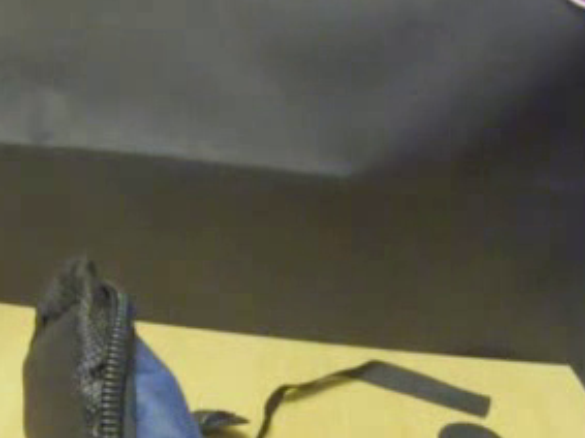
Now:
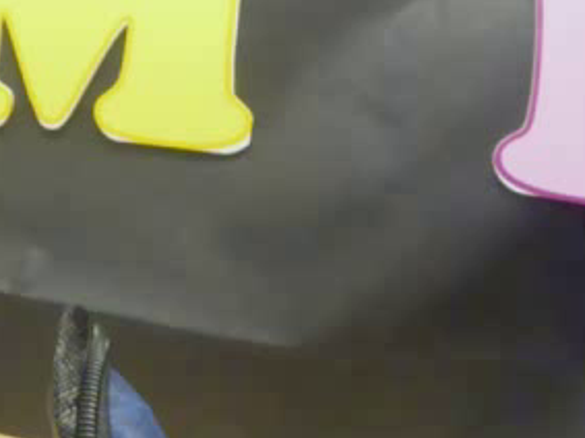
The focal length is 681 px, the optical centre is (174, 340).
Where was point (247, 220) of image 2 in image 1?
[289, 44]
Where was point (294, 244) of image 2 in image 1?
[345, 70]
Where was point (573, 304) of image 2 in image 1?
out of view
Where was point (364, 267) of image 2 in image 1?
[425, 92]
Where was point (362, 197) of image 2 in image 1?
[415, 17]
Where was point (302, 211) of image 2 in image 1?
[351, 34]
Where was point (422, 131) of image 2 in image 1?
out of view
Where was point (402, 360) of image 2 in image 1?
[471, 195]
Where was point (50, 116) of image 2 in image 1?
out of view
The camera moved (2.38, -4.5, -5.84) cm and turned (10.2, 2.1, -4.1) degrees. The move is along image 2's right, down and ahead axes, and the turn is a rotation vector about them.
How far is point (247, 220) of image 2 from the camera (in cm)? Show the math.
Same point in image 1: (289, 44)
Lens distortion: too large to triangulate
Depth by eye ≈ 57.6 cm
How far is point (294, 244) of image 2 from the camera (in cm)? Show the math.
Same point in image 1: (345, 70)
Lens distortion: too large to triangulate
Depth by eye ≈ 57.0 cm
